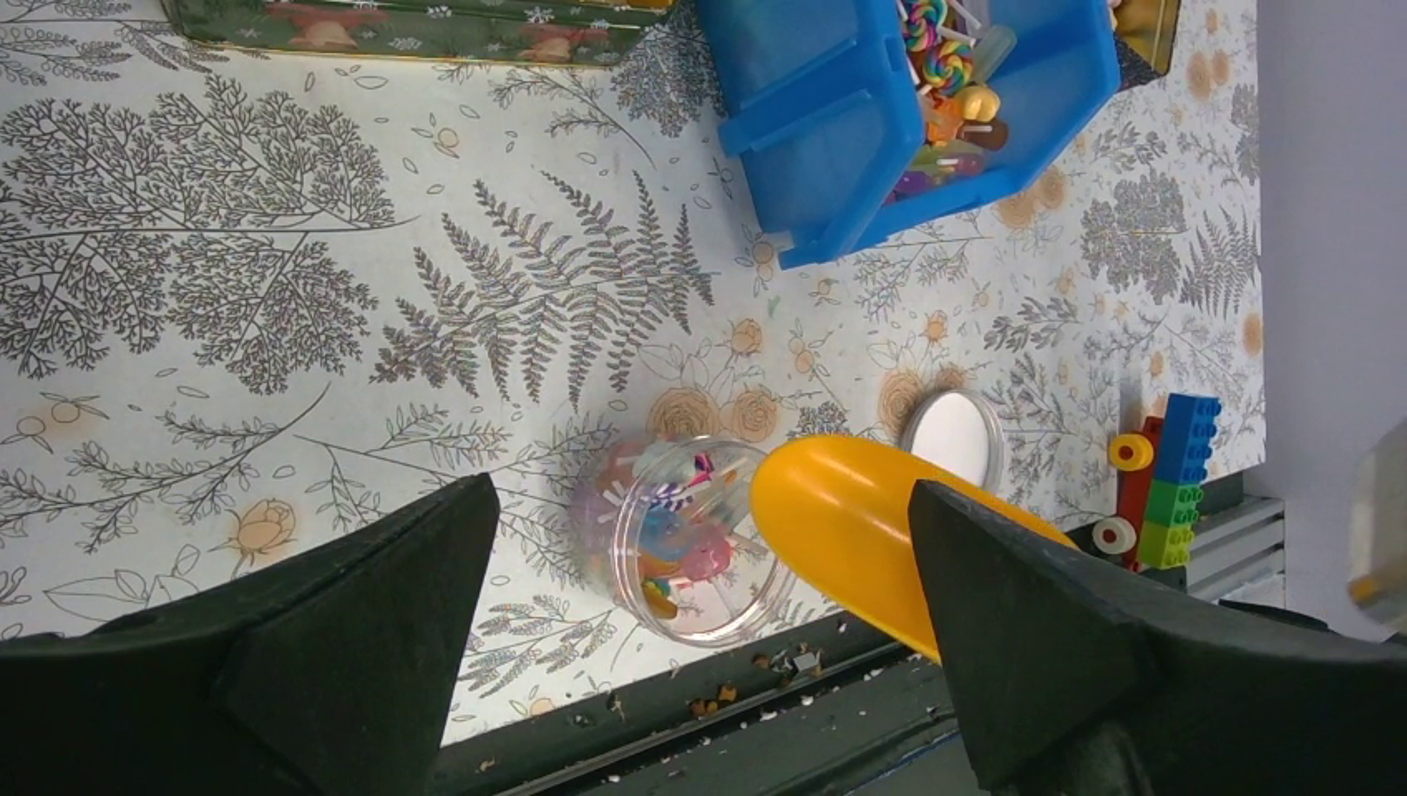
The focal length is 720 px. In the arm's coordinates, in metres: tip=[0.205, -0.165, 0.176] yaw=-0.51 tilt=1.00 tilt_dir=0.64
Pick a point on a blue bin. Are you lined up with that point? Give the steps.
Blue bin: at (823, 128)
Spot straight below the gripper: (481, 452)
Offset right in the picture ~ 0.117 m
Offset up in the picture ~ 0.132 m
Picture right, in the arm's axes = (cos(yaw), sin(yaw)) = (cos(-0.51), sin(-0.51)) = (0.873, -0.488)
Picture up, in the arm's axes = (-sin(yaw), cos(yaw)) = (0.488, 0.873)
Move = offset right * picture right + offset up * picture up = 0.117 * (0.873, -0.488) + 0.132 * (0.488, 0.873) = (0.167, 0.058) m
Target = tip + move = (0.205, -0.165) + (0.167, 0.058) = (0.372, -0.107) m
Distance to move = sqrt(0.167**2 + 0.058**2) = 0.177 m
Lined up (within 0.02 m)? 0.177 >= 0.02, so no
